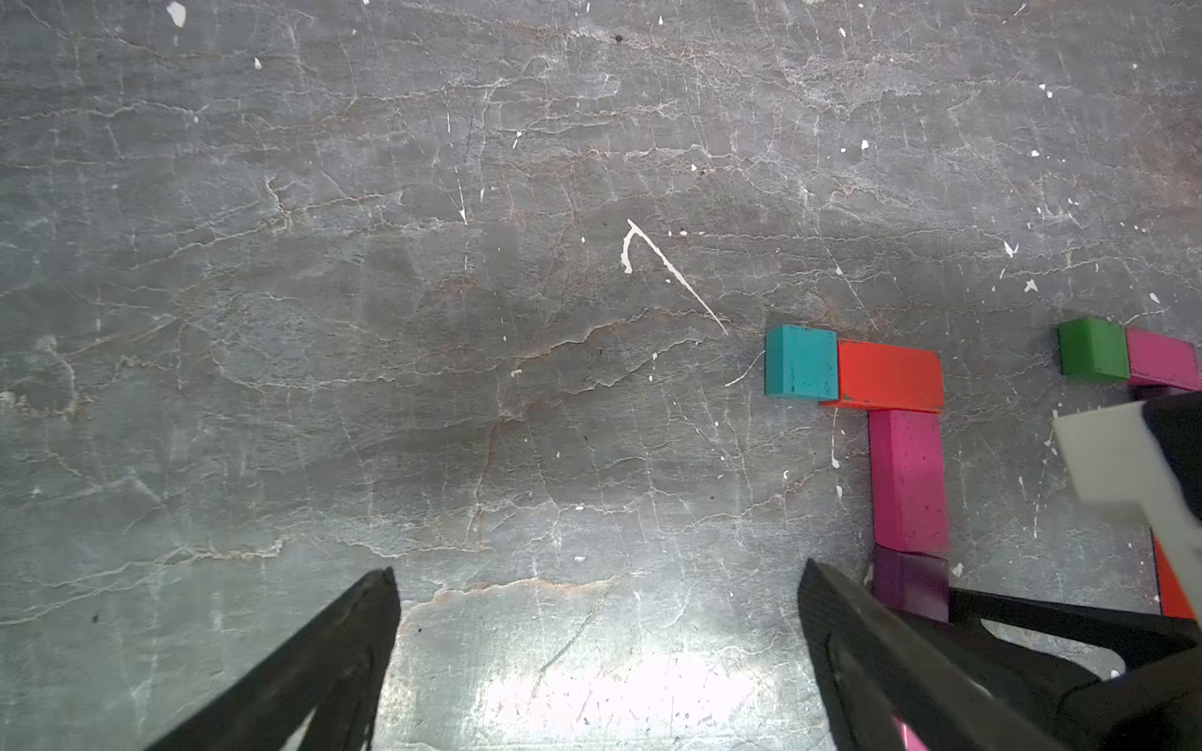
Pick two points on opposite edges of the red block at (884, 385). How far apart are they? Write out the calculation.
Actual size ≈ 3.0 cm
Endpoints: (882, 409), (888, 345)
Size in the image = √((888 - 882)² + (409 - 345)²) = 64 px
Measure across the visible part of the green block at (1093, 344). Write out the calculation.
Actual size ≈ 3.4 cm
Endpoints: (1091, 318), (1096, 381)
Size in the image = √((1096 - 1091)² + (381 - 318)²) = 63 px
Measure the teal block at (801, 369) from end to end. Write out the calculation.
Actual size ≈ 3.1 cm
Endpoints: (801, 398), (803, 327)
Size in the image = √((803 - 801)² + (398 - 327)²) = 71 px
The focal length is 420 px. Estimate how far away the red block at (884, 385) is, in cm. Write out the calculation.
Depth = focal length × actual size / size in the image = 420 × 3.0 / 64 = 19.7 cm
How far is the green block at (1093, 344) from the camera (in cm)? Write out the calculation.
Depth = focal length × actual size / size in the image = 420 × 3.4 / 63 = 22.7 cm
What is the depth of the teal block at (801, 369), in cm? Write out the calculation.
Depth = focal length × actual size / size in the image = 420 × 3.1 / 71 = 18.3 cm
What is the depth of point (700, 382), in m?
0.197
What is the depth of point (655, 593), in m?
0.178
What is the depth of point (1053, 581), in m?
0.225
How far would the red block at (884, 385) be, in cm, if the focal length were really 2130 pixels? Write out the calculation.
Depth = focal length × actual size / size in the image = 2130 × 3.0 / 64 = 99.8 cm
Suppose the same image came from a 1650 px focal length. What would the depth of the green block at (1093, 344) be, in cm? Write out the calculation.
Depth = focal length × actual size / size in the image = 1650 × 3.4 / 63 = 89.0 cm
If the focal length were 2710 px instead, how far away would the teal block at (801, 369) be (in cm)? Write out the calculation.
Depth = focal length × actual size / size in the image = 2710 × 3.1 / 71 = 118.3 cm
